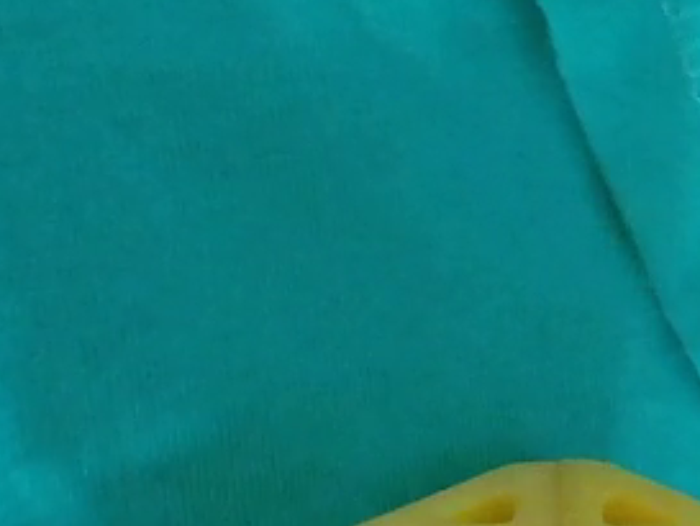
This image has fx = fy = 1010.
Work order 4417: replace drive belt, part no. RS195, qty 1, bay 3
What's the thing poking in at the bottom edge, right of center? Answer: yellow part, likely the gripper
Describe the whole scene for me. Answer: A teal fabric fills nearly the entire view, with a fold or edge running diagonally down the right side. A yellow piece with dark recesses or openings pokes in at the bottom edge, probably part of the gripper. Nothing else is clearly visible.
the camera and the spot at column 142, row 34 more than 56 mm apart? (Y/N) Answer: Y
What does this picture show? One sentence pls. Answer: A close-up of teal fabric with a yellow part, likely the gripper, at the bottom right.
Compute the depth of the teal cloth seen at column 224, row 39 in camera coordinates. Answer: about 91 mm
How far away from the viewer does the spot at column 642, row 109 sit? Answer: about 95 mm
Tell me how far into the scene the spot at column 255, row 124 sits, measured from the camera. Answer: about 92 mm
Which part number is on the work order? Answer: RS195
